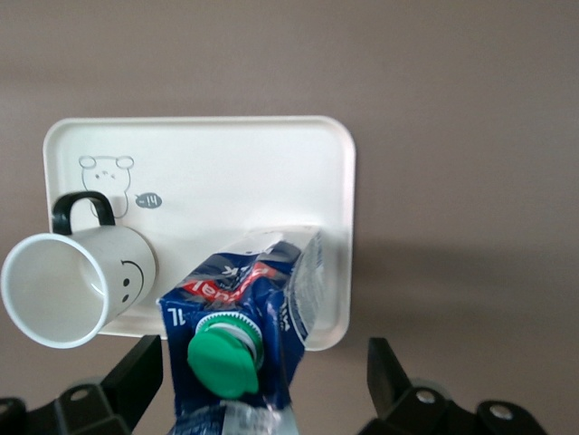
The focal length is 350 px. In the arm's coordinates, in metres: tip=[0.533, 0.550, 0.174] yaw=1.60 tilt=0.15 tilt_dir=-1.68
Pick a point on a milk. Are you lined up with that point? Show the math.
Milk: at (245, 309)
Where the gripper would land: (268, 346)
Offset right in the picture ≈ -0.006 m
Offset up in the picture ≈ 0.024 m
Picture right, in the arm's axes = (cos(yaw), sin(yaw)) = (cos(1.60), sin(1.60)) = (-0.029, 1.000)
Picture up, in the arm's axes = (-sin(yaw), cos(yaw)) = (-1.000, -0.029)
Move = offset right × picture right + offset up × picture up = -0.006 × (-0.029, 1.000) + 0.024 × (-1.000, -0.029) = (-0.024, -0.007) m
Target = tip + move = (0.533, 0.550) + (-0.024, -0.007) = (0.509, 0.543) m
Distance to move = √((-0.024)² + (-0.007)²) = 0.025 m
Lined up (within 0.02 m)? 0.025 ≥ 0.02, so no
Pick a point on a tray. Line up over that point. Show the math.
Tray: at (227, 154)
Where the gripper would land: (268, 346)
Offset right in the picture ≈ -0.073 m
Offset up in the picture ≈ 0.105 m
Picture right, in the arm's axes = (cos(yaw), sin(yaw)) = (cos(1.60), sin(1.60)) = (-0.029, 1.000)
Picture up, in the arm's axes = (-sin(yaw), cos(yaw)) = (-1.000, -0.029)
Move = offset right × picture right + offset up × picture up = -0.073 × (-0.029, 1.000) + 0.105 × (-1.000, -0.029) = (-0.103, -0.076) m
Target = tip + move = (0.533, 0.550) + (-0.103, -0.076) = (0.430, 0.474) m
Distance to move = √((-0.103)² + (-0.076)²) = 0.128 m
Lined up already (within 0.02 m)? 0.128 ≥ 0.02, so no
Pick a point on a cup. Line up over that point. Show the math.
Cup: at (82, 282)
Where the gripper would land: (268, 346)
Offset right in the picture ≈ -0.224 m
Offset up in the picture ≈ -0.018 m, ignoring height (the point only appears above the landing spot because of the viewpoint)
Picture right, in the arm's axes = (cos(yaw), sin(yaw)) = (cos(1.60), sin(1.60)) = (-0.029, 1.000)
Picture up, in the arm's axes = (-sin(yaw), cos(yaw)) = (-1.000, -0.029)
Move = offset right × picture right + offset up × picture up = -0.224 × (-0.029, 1.000) + (-0.018) × (-1.000, -0.029) = (0.024, -0.223) m
Target = tip + move = (0.533, 0.550) + (0.024, -0.223) = (0.557, 0.327) m
Distance to move = √(0.024² + (-0.223)²) = 0.224 m
Lined up already (within 0.02 m)? 0.224 ≥ 0.02, so no
